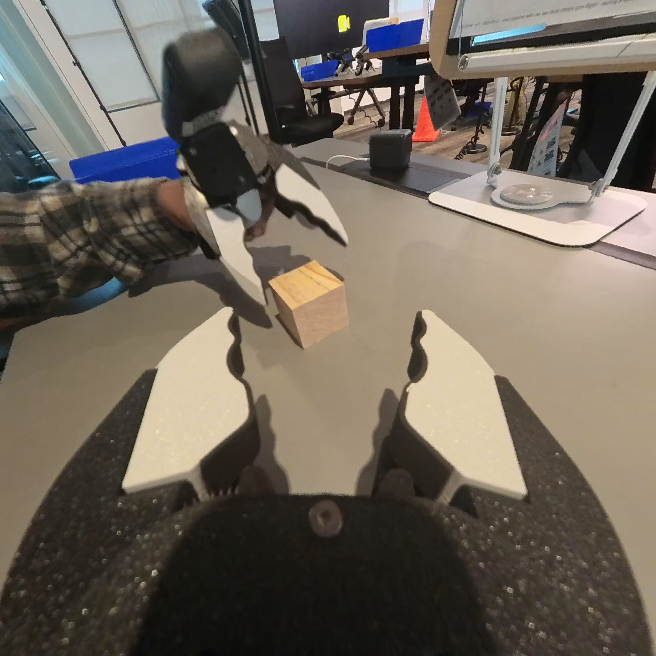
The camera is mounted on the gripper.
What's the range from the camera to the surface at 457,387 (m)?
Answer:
about 0.082 meters
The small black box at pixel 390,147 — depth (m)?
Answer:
about 0.530 meters
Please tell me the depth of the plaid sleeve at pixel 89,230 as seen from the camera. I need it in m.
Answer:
about 0.296 meters
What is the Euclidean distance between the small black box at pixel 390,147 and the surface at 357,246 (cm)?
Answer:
about 29.8 centimeters
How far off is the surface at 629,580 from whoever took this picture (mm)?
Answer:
about 46 millimeters
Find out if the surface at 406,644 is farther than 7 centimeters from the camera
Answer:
no
